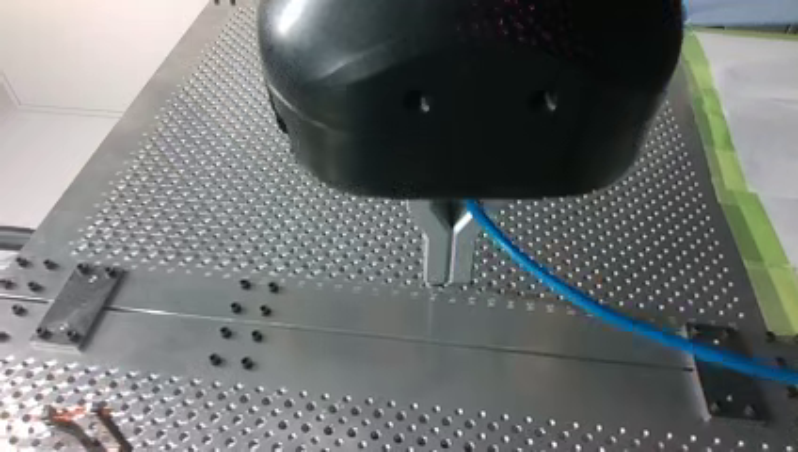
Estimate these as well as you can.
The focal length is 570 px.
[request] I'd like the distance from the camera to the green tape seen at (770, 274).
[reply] 61.9 centimeters
